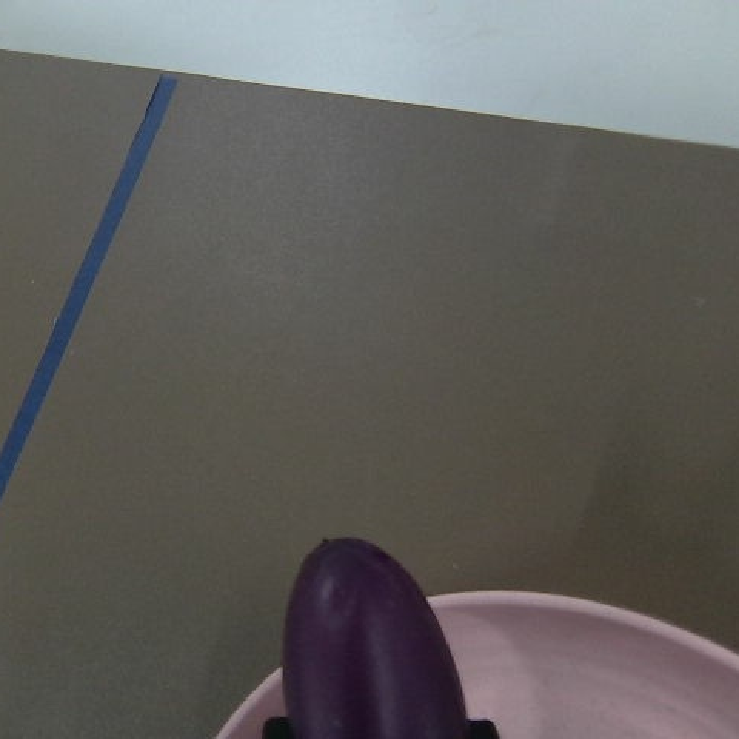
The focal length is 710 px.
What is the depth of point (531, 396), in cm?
21.4
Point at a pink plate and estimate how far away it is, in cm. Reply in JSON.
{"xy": [553, 665], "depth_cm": 18.4}
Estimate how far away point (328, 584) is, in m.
0.156
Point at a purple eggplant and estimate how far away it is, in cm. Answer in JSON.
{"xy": [368, 668], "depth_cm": 14.4}
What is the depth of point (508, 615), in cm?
18.0
